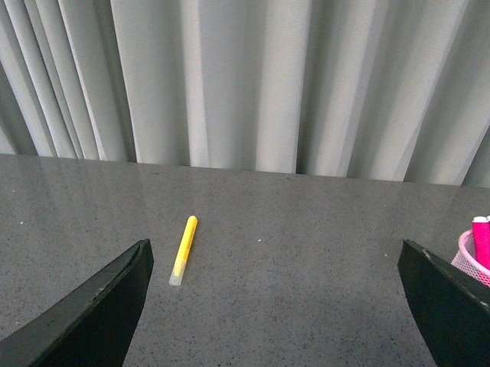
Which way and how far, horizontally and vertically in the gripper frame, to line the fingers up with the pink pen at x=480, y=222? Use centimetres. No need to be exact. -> 27 right and 14 down
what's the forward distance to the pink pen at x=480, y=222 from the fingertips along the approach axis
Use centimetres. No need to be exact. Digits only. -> 21
